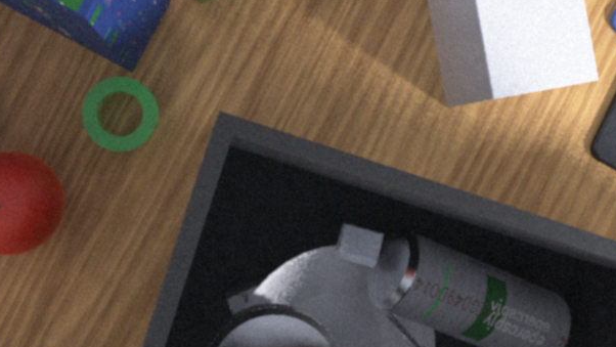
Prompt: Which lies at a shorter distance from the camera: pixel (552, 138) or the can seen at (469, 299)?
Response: can seen at (469, 299)

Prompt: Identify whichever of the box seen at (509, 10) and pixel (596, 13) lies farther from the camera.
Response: pixel (596, 13)

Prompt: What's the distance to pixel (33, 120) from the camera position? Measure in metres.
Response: 0.538

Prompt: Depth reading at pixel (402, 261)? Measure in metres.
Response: 0.481

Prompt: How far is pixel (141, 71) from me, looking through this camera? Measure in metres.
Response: 0.548

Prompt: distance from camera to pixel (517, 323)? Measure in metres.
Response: 0.503

